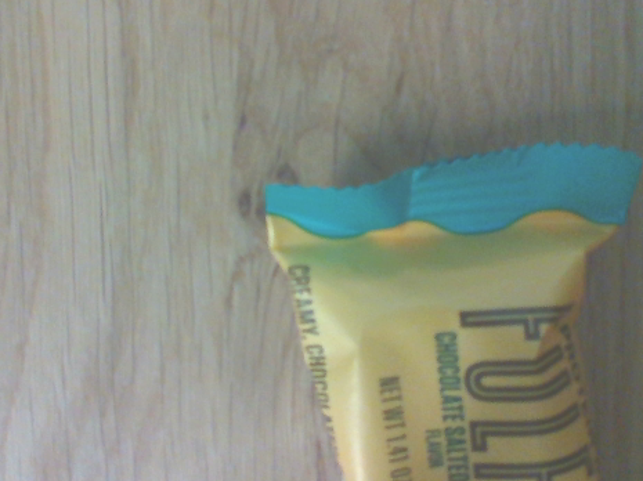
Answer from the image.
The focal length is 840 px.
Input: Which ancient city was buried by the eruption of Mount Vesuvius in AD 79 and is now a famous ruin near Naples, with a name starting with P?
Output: Pompeii
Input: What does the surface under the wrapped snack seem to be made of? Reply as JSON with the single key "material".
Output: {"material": "wood"}
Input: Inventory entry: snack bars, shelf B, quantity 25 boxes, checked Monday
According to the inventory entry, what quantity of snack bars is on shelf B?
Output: 25 boxes
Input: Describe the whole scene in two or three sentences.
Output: A wrapped snack with printed lettering lies on a flat surface with a visible grain, reaching out of the bottom of the view. One crimped end of the wrapper is in sight, and the rest of the surface is empty. The picture is slightly blurry.
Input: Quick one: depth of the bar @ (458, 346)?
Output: It's about 11.6 cm away.
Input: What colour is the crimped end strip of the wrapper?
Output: Turquoise blue
